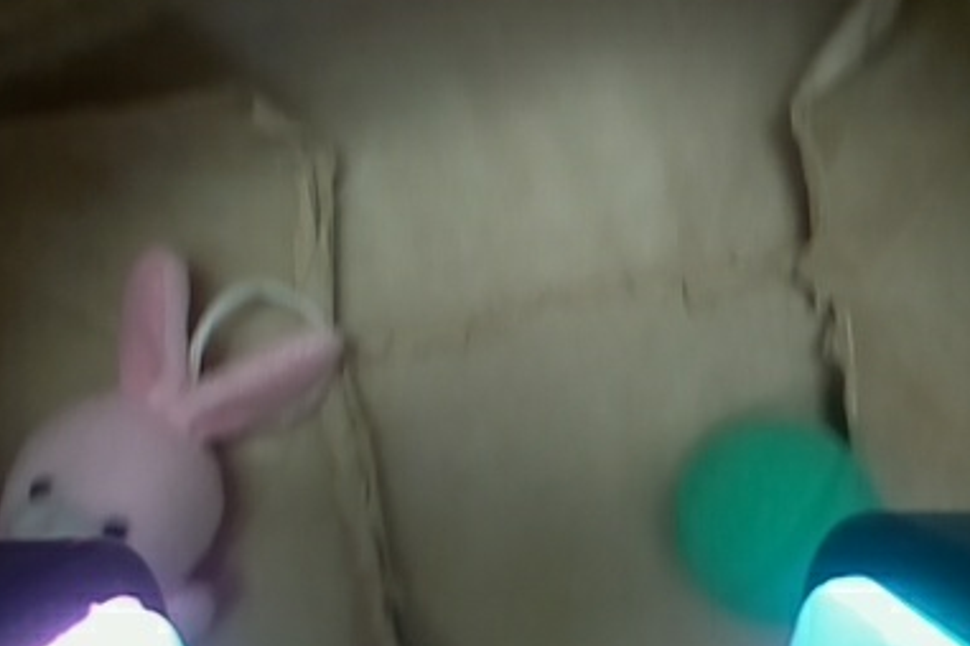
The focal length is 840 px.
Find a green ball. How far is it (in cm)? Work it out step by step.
Pixel: (765, 509)
Opposite edges: (703, 590), (822, 428)
Apparent span = √((822 − 703)² + (590 − 428)²) = 201 px
Actual span ≈ 3.8 cm
Distance = focal length × actual span ÷ apparent span = 840 × 3.8 ÷ 201 = 15.9 cm
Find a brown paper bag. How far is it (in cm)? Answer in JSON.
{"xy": [556, 186], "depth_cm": 17.7}
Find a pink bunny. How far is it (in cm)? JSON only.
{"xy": [143, 453], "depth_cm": 14.7}
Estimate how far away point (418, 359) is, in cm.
17.5
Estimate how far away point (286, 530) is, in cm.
17.0
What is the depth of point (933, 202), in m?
0.177
